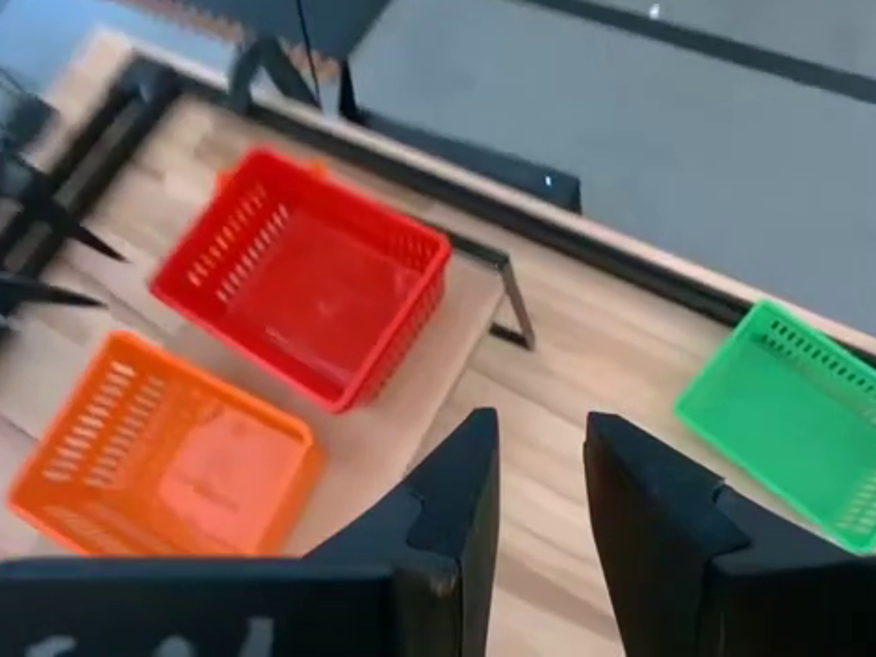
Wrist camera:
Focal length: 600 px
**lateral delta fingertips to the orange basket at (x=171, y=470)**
21.9 centimetres left, approximately.

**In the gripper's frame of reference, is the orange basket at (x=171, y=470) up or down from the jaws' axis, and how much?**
Move 17.0 centimetres down.

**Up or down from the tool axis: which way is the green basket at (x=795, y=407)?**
Go down.

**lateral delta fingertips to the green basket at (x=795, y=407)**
23.4 centimetres right, approximately.

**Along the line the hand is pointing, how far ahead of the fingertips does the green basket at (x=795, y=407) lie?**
I'd say 33.0 centimetres.

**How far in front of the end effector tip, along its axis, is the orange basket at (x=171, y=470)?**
About 23.6 centimetres along the axis.

